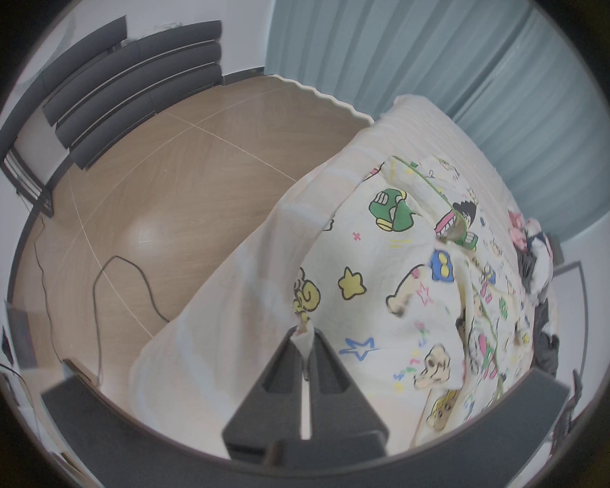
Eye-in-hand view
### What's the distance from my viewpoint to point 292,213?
Estimated at 15.4 cm.

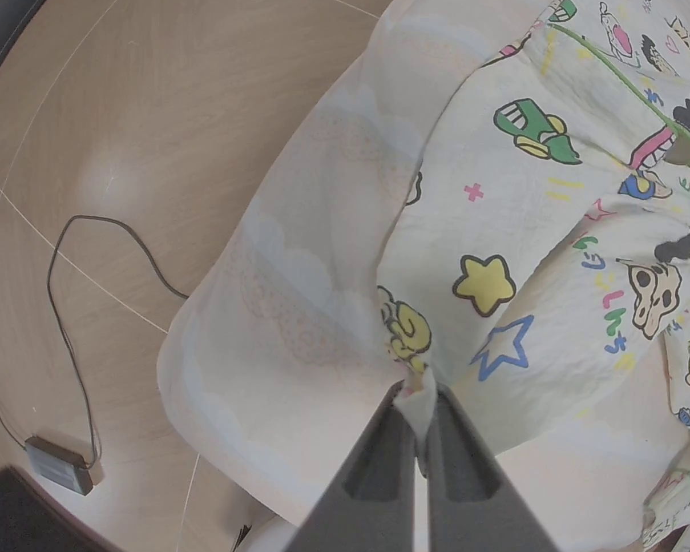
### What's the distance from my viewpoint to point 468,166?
Estimated at 10.1 cm.

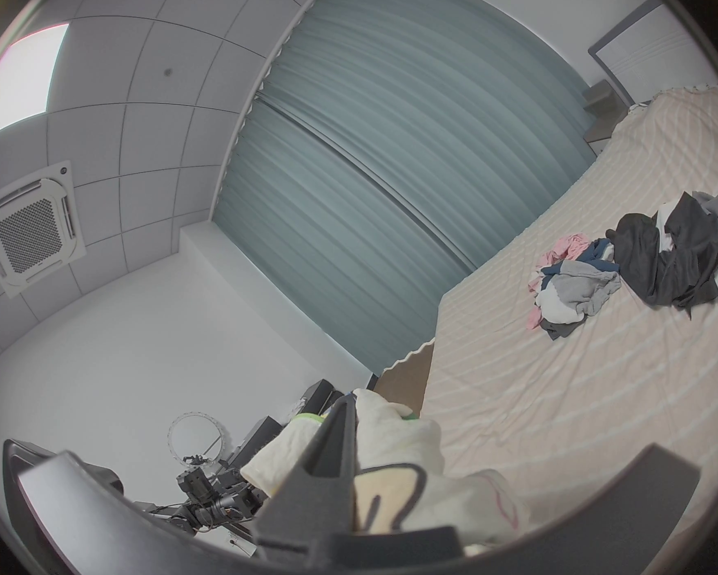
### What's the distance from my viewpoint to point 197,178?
Estimated at 172.7 cm.

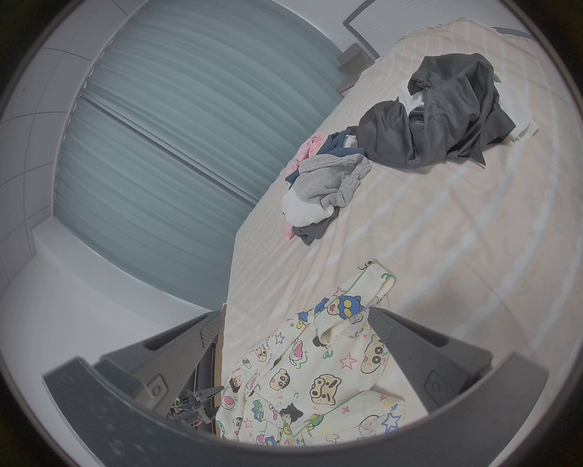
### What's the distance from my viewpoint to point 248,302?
Estimated at 52.7 cm.

